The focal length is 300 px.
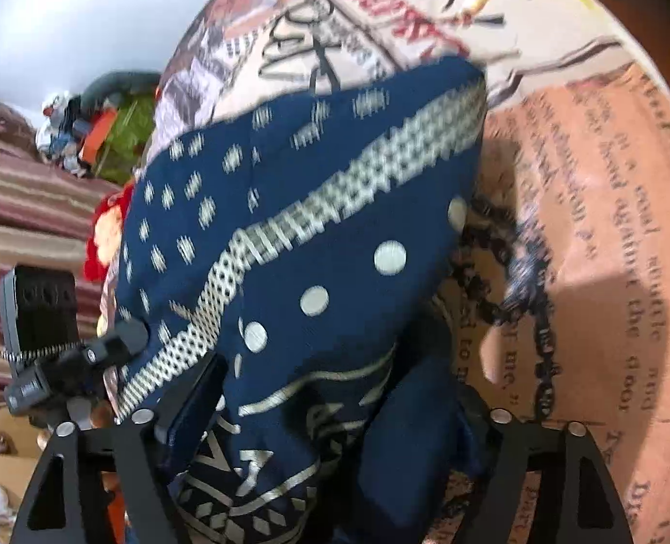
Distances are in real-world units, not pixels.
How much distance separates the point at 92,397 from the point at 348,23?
1.315ft

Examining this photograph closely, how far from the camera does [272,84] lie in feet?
0.763

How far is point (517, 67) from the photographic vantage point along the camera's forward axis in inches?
4.96

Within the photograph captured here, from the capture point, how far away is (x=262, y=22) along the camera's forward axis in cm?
37.7

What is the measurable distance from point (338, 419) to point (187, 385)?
0.164ft

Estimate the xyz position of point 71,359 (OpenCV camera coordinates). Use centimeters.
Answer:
(-20.3, 6.9, 15.5)

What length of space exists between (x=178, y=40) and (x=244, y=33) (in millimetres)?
1138

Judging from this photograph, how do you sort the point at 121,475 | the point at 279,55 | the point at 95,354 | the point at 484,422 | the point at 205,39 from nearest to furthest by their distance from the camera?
the point at 121,475 < the point at 484,422 < the point at 95,354 < the point at 279,55 < the point at 205,39

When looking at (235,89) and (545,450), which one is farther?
(235,89)

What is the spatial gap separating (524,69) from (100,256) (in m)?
0.831

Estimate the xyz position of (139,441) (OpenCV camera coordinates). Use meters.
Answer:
(-0.047, 0.041, 0.052)

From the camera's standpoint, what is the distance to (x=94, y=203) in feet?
4.401

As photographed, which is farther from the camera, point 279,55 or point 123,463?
point 279,55

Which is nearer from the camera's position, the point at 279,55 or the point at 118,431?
the point at 118,431

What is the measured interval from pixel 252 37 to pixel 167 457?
578 millimetres

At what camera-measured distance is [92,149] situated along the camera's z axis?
1020mm

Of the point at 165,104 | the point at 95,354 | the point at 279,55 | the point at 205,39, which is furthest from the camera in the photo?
the point at 165,104

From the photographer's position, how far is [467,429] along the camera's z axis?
0.216 ft

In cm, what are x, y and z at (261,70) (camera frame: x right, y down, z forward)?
(-7.0, -19.9, 23.8)

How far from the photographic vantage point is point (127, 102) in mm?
1126

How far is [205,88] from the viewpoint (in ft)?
1.419

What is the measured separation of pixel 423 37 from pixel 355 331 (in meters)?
0.224

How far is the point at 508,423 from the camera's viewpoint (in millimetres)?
63
